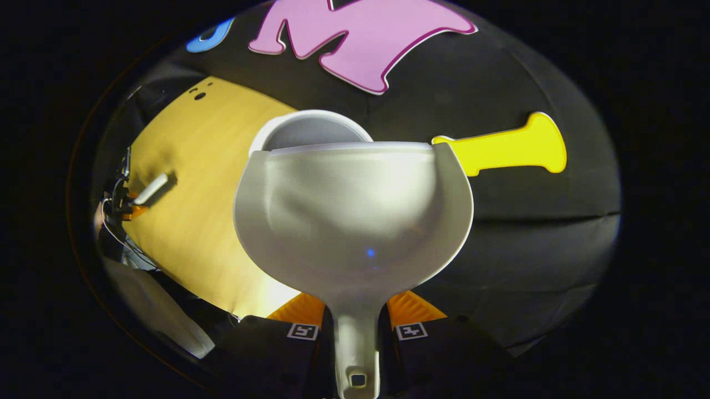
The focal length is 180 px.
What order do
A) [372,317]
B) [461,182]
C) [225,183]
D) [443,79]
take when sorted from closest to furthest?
[372,317], [461,182], [443,79], [225,183]

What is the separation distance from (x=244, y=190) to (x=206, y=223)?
252mm

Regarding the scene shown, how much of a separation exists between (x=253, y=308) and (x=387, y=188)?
392 mm

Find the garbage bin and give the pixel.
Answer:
[308, 128]

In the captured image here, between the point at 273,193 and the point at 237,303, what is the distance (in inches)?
12.78

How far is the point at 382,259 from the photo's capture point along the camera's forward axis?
155mm

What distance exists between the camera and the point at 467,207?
0.136 meters

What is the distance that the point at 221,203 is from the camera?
0.300 m

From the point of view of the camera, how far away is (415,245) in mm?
157

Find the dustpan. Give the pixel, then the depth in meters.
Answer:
(352, 221), 0.169 meters

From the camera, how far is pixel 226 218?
0.982 feet

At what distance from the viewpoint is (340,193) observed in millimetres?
172

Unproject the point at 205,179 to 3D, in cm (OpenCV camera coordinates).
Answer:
(-33.9, -6.3, 28.9)

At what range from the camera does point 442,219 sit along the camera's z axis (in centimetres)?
15.8

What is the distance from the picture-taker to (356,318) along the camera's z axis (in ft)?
0.295

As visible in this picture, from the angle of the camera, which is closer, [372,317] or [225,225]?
[372,317]

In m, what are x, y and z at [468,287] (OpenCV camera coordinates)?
(0.377, 0.317, 0.443)

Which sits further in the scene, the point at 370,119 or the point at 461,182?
the point at 370,119

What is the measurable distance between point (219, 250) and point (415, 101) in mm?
532
